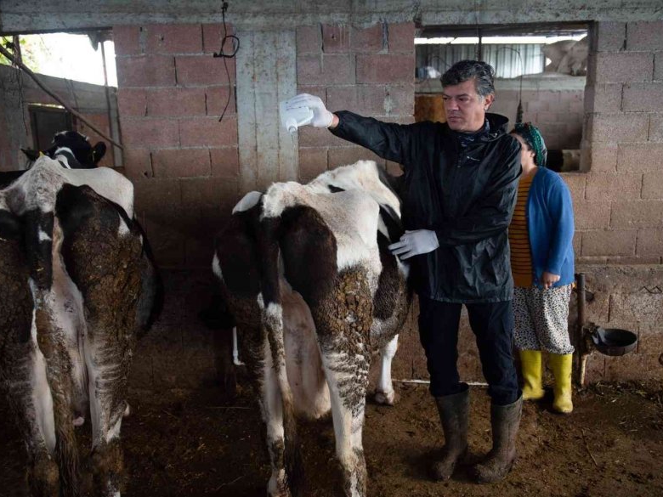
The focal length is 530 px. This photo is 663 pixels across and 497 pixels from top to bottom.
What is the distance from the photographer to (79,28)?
3.83 m

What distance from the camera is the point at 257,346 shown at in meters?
2.51

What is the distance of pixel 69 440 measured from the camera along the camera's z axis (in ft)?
7.79

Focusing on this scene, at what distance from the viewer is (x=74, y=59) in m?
15.9

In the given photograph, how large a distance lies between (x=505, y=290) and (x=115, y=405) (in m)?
2.05

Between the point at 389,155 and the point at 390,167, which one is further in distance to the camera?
the point at 390,167

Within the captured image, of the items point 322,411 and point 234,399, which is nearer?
point 322,411

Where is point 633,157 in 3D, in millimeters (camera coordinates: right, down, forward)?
(2289, -689, 4050)

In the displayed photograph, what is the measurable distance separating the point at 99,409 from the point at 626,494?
111 inches

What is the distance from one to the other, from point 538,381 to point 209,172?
2892 mm

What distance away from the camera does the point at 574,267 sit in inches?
154

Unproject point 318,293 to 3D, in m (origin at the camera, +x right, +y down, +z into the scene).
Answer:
(-0.06, 0.20, 2.33)

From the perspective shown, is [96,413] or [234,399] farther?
[234,399]

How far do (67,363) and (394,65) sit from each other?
116 inches

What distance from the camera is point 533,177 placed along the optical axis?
11.4 feet

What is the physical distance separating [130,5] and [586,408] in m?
4.37

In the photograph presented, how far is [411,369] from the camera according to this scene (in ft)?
13.9

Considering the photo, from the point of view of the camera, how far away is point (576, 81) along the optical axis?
10.1 metres

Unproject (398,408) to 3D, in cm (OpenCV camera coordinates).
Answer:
(49, 117, 389)

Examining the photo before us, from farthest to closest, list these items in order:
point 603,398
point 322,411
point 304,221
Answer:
point 603,398
point 322,411
point 304,221

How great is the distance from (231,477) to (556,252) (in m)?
2.41

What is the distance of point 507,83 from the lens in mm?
10272

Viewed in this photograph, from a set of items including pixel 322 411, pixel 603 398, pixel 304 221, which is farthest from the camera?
pixel 603 398
